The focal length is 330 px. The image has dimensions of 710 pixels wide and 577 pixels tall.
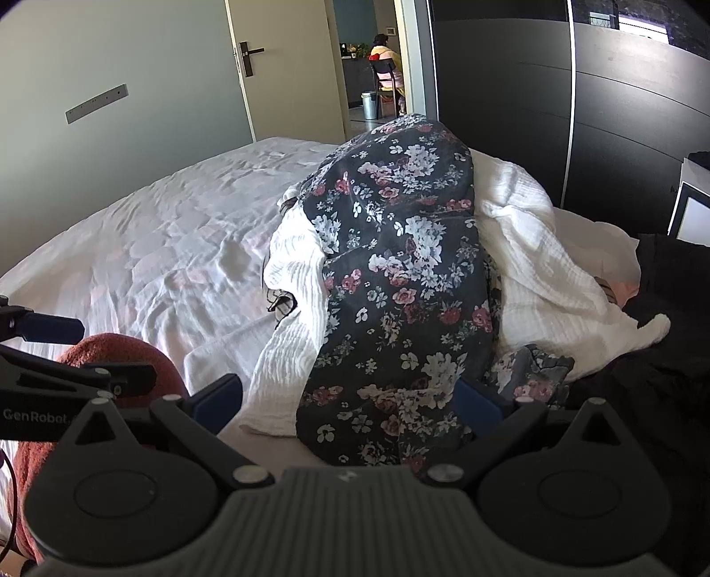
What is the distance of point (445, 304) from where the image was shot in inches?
11.51

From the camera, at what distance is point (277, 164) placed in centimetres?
96.9

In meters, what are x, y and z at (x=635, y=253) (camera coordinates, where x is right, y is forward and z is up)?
(0.505, 0.426, 0.084)

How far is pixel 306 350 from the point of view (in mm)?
369

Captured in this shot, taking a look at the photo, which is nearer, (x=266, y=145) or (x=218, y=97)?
(x=266, y=145)

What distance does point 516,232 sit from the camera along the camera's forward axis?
30.4 centimetres

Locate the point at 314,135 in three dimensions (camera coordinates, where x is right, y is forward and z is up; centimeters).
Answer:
(-26.7, 217.1, 118.3)

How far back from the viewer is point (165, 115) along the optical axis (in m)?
1.583

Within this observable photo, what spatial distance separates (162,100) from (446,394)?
2195mm

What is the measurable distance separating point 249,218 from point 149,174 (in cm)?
158.8

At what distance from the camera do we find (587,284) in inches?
9.92

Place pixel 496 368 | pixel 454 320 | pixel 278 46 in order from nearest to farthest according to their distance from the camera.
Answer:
1. pixel 496 368
2. pixel 454 320
3. pixel 278 46

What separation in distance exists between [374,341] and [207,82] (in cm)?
212.2

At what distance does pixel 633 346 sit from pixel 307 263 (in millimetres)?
379

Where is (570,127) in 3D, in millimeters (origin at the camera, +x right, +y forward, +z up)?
(1007, 1129, 795)

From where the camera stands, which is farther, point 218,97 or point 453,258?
point 218,97

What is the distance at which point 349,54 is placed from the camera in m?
3.554

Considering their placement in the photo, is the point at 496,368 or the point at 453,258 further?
the point at 453,258

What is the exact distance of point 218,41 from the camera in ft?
4.879

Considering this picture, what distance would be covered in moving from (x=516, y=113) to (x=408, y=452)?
167.6 centimetres

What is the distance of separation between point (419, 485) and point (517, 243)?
0.288 m

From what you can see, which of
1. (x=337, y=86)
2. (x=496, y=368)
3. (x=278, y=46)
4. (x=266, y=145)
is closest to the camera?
(x=496, y=368)

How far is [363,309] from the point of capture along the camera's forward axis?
0.361m
